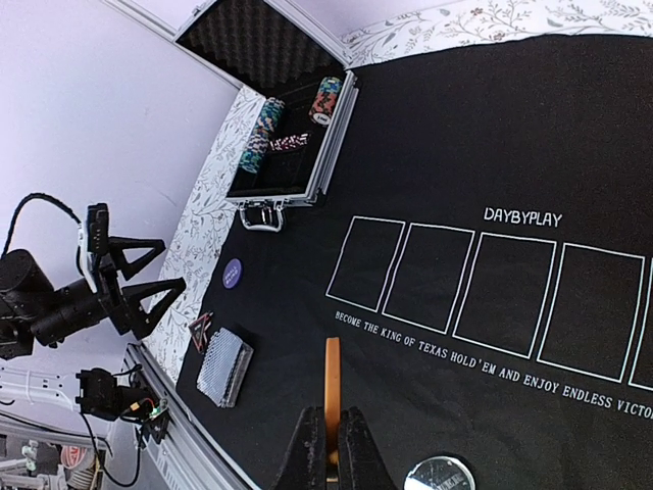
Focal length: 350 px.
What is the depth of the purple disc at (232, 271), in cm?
55.5
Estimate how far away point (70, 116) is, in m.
0.581
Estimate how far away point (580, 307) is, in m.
0.212
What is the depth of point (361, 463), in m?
0.063
